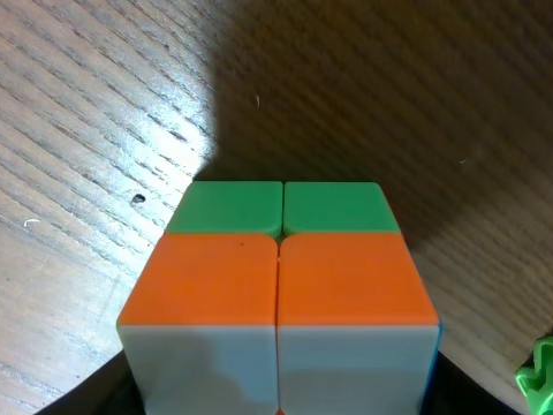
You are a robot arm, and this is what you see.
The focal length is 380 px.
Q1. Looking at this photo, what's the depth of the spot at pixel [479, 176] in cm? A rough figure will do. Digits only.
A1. 10

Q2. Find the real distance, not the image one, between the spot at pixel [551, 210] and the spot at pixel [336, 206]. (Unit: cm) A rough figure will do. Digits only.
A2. 6

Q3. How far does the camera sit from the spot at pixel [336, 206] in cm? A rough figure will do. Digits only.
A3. 9

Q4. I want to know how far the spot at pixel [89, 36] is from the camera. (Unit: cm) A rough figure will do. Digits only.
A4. 8

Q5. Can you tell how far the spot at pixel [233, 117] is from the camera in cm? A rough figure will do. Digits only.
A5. 9

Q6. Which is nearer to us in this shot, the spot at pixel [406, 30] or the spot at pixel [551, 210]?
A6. spot at pixel [406, 30]

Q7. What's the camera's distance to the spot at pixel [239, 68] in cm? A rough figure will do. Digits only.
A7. 9

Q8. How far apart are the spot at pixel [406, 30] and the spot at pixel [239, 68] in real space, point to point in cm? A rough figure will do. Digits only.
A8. 4

